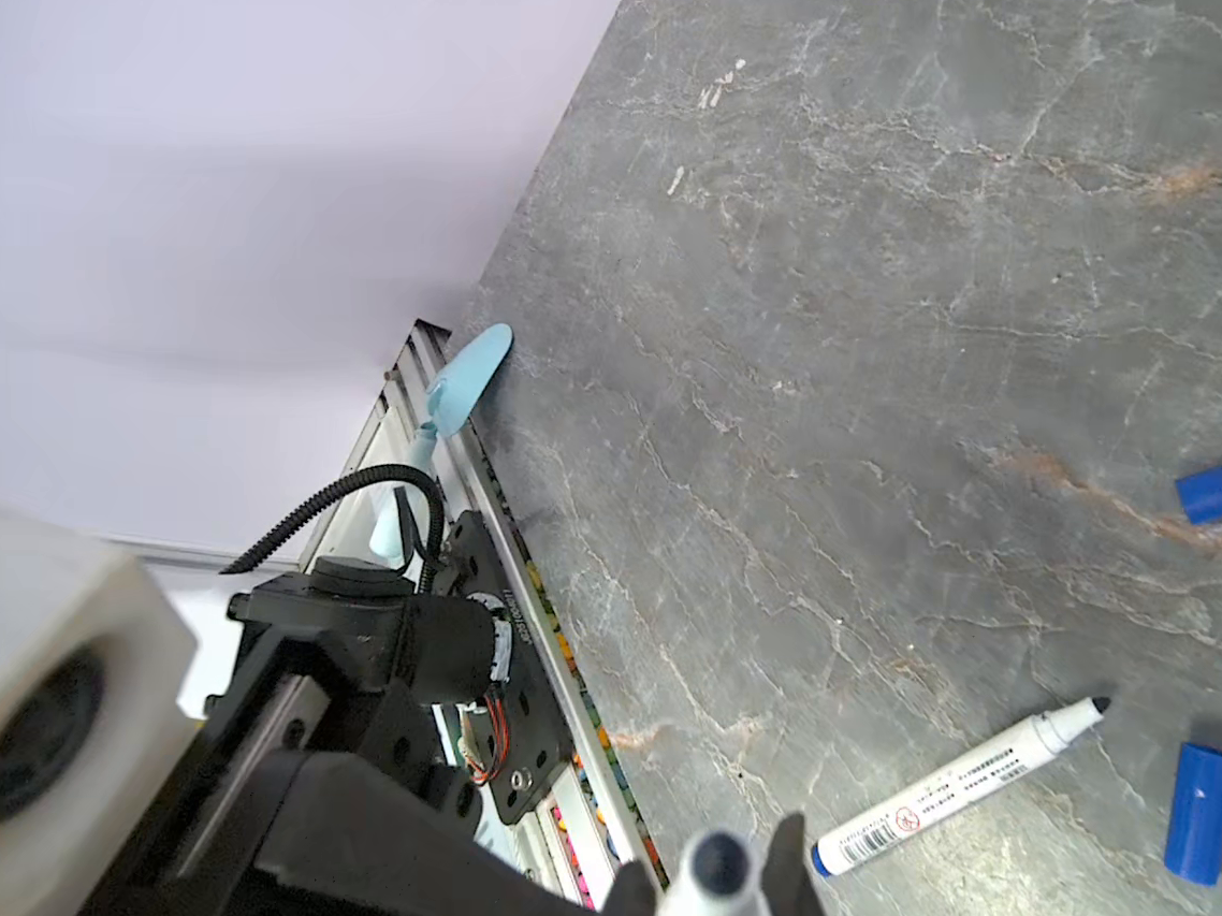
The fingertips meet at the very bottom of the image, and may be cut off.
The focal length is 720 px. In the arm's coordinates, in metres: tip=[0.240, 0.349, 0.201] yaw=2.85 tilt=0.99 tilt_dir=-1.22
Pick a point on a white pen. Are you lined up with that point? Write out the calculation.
White pen: pixel (1032, 742)
Where the gripper would land, going straight down: (1099, 781)
Error right in the picture ≈ -0.015 m
Error up in the picture ≈ 0.011 m
Picture right, in the arm's axes = (cos(yaw), sin(yaw)) = (cos(2.85), sin(2.85)) = (-0.958, 0.287)
Picture up, in the arm's axes = (-sin(yaw), cos(yaw)) = (-0.287, -0.958)
Move = error right · picture right + error up · picture up = -0.015 · (-0.958, 0.287) + 0.011 · (-0.287, -0.958) = (0.011, -0.015) m
Goal = tip + move = (0.240, 0.349) + (0.011, -0.015) = (0.251, 0.334) m
Distance to move = √(0.011² + (-0.015)²) = 0.019 m
Lined up (within 0.02 m)? 0.019 < 0.02, so yes
